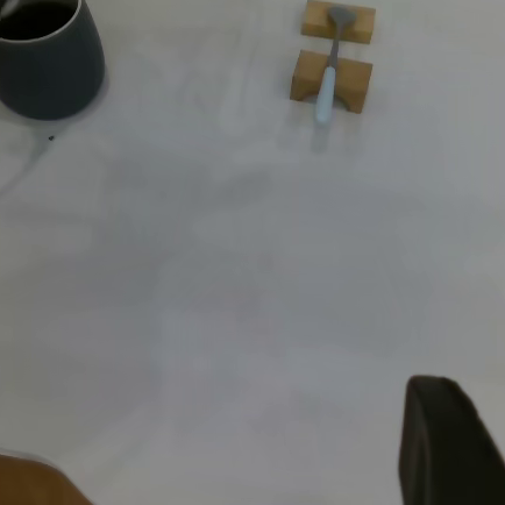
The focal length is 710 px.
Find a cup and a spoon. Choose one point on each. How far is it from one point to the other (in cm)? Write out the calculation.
Cup: pixel (44, 57), depth ≈ 51.3 cm
Spoon: pixel (329, 77), depth ≈ 53.8 cm
Difference in the image plane ≈ 21.0 cm
Depth difference = 53.8 - 51.3 = 2.5 cm
Straight-line distance = √(difference in the image plane² + depth difference²) = √(21.0² + 2.5²) = 21.1 cm
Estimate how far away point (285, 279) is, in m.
0.500
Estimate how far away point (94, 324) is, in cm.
48.4
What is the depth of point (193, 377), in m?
0.465
